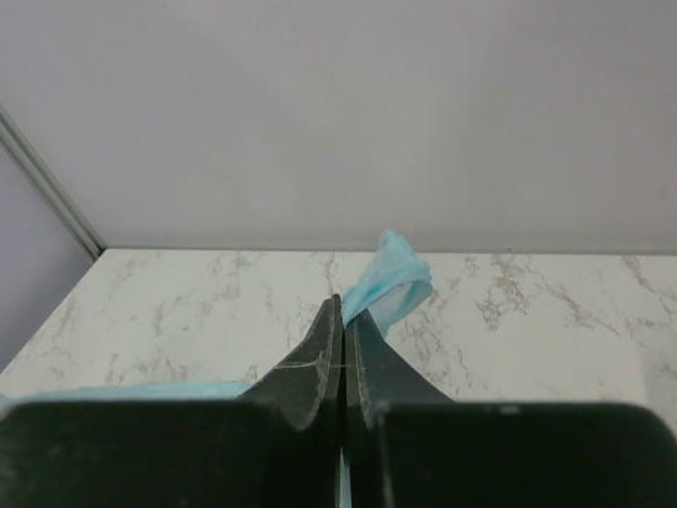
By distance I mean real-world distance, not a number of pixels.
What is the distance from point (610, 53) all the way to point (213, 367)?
2.014 ft

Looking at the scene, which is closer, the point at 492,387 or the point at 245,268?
the point at 492,387

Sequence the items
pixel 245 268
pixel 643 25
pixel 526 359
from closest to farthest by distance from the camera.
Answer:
pixel 643 25, pixel 526 359, pixel 245 268

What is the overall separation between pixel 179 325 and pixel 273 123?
0.340 metres

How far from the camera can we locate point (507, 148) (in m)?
0.605

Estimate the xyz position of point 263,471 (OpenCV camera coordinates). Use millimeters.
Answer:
(-5, 16, 36)

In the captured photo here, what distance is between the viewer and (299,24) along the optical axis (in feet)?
1.866

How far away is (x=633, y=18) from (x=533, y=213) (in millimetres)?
264

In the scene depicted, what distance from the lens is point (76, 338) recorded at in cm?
79.7

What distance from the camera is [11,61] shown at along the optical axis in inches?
28.61

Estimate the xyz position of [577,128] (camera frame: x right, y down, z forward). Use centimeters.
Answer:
(28.1, -14.8, 56.2)

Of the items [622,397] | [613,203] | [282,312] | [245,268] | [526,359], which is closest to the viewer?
[622,397]

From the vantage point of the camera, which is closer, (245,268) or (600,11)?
(600,11)

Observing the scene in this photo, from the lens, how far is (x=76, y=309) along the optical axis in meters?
0.852

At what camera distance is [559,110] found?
21.81 inches

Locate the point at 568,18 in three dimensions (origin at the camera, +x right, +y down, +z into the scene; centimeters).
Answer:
(23.6, -24.1, 48.6)

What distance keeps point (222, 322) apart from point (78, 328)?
10.47 inches

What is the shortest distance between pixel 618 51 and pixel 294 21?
35.7 cm

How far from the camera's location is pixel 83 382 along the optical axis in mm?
721

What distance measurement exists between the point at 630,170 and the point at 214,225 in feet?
2.094

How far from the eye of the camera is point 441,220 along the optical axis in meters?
0.716

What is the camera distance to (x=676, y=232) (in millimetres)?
621

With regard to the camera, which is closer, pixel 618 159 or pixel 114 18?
pixel 618 159
